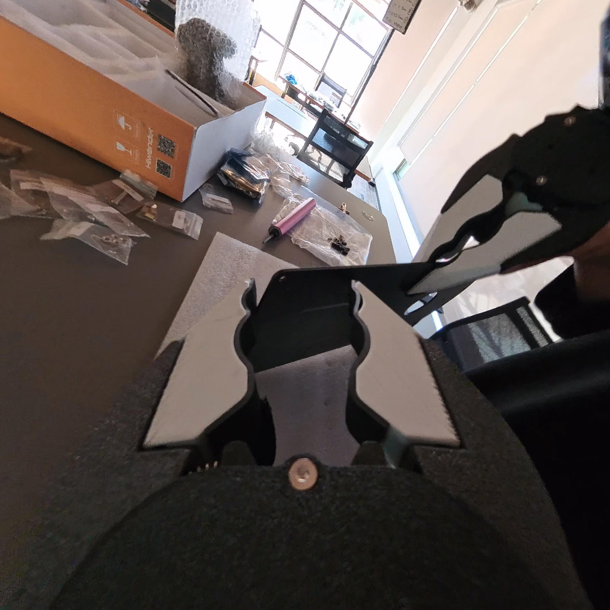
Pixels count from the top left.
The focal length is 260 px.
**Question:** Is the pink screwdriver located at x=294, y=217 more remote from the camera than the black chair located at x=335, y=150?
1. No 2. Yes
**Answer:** 1.

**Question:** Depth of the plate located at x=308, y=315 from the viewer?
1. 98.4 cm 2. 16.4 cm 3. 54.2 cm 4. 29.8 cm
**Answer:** 2.

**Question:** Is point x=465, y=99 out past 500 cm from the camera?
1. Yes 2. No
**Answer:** 2.

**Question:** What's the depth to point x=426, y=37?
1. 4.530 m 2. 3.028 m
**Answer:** 1.

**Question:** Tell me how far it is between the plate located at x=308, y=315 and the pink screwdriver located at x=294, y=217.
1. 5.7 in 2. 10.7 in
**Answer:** 2.

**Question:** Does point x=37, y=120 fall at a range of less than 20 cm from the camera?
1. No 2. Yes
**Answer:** 1.

